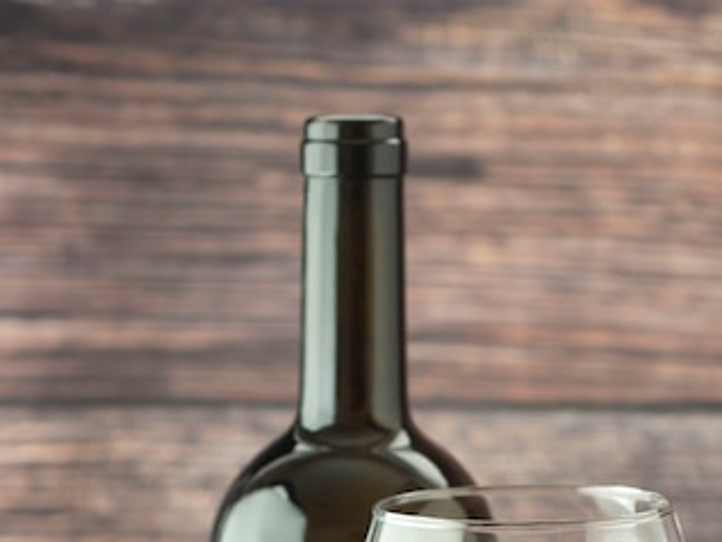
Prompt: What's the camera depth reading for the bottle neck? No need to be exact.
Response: about 889 millimetres

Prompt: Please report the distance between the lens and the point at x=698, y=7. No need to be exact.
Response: about 1142 millimetres

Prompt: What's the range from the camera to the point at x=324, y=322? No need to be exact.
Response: about 891 millimetres

